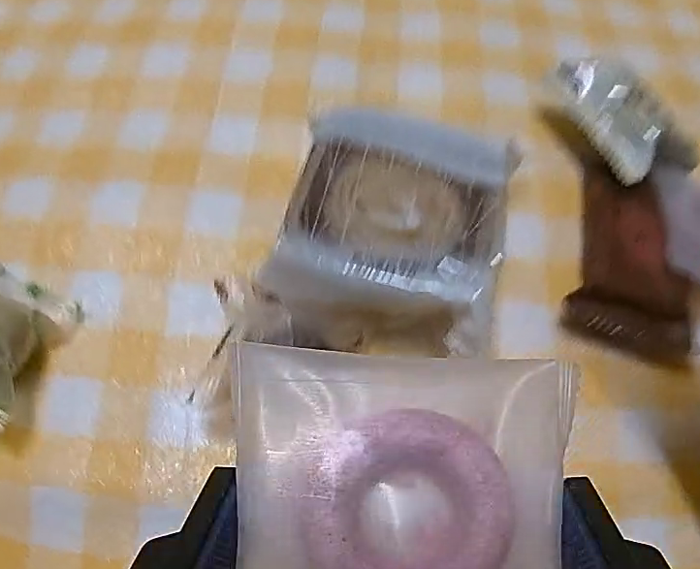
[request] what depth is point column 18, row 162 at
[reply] About 25.7 cm.
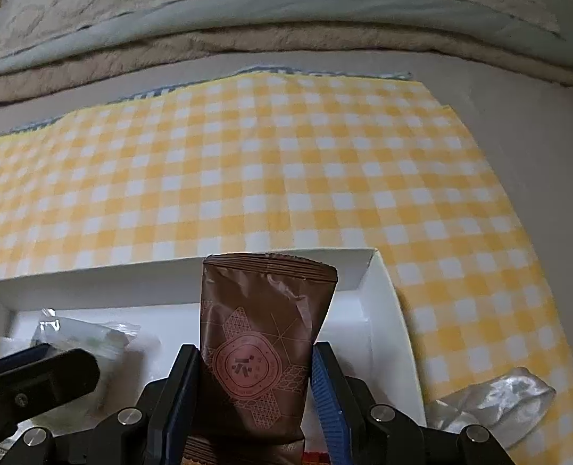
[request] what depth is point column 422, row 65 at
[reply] About 54.8 cm.
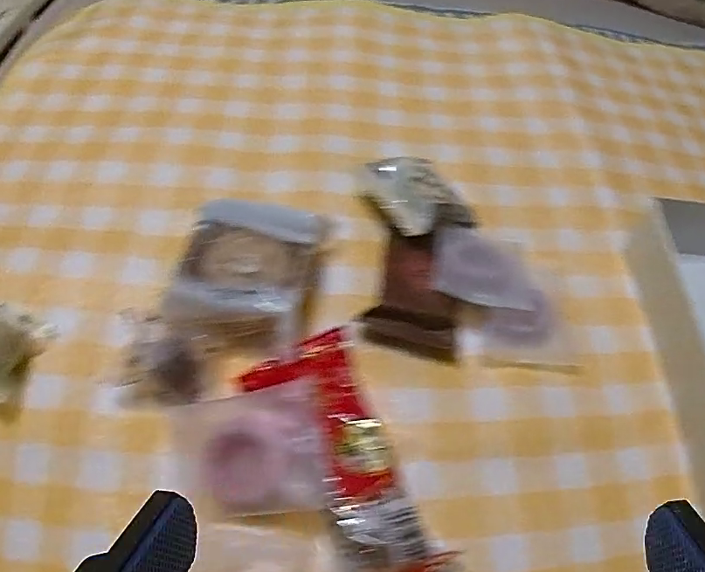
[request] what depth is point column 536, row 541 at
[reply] About 26.3 cm.
